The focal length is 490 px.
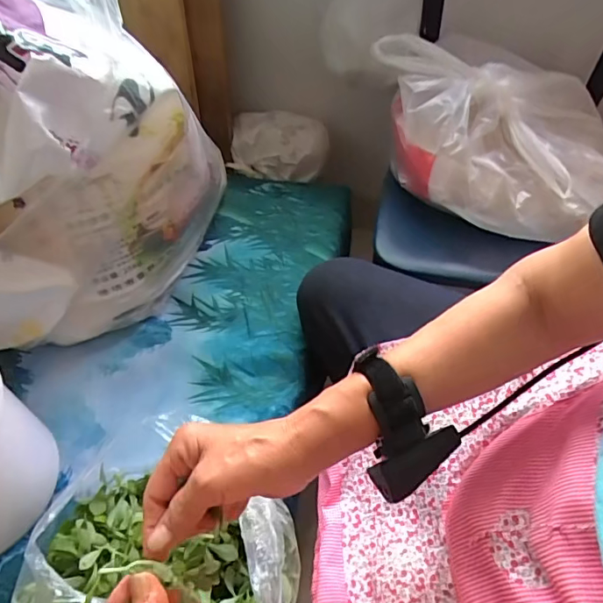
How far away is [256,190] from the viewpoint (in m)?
0.830

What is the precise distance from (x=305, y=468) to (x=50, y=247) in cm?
40.1

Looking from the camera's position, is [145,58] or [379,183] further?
[379,183]

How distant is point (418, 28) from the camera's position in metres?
0.918

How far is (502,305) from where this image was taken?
1.147 ft

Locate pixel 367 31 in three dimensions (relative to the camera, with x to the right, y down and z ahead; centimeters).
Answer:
(11.7, -47.7, 86.6)

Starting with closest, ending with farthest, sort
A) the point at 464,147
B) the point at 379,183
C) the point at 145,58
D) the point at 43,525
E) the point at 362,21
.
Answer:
the point at 43,525 → the point at 145,58 → the point at 464,147 → the point at 362,21 → the point at 379,183

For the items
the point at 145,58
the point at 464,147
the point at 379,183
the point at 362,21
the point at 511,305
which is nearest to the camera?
the point at 511,305

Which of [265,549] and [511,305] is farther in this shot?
[265,549]

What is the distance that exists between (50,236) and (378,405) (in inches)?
16.32

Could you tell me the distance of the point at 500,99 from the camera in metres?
0.696

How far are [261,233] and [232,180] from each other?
12.9 cm

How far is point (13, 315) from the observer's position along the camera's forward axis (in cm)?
54.1

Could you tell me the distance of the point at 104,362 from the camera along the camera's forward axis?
64.5 centimetres

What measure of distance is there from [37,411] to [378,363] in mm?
469

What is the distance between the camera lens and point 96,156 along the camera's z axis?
0.487m

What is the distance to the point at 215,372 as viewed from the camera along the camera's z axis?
638 millimetres

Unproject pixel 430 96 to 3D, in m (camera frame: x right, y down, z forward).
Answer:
(0.180, -0.285, 0.682)

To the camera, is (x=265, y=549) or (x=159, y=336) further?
(x=159, y=336)

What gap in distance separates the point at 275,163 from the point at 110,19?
547 millimetres

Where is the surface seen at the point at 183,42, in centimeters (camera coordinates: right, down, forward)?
(-24.8, -54.5, 102.8)

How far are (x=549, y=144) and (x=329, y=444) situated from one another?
592mm

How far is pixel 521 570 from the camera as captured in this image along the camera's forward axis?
0.330 meters
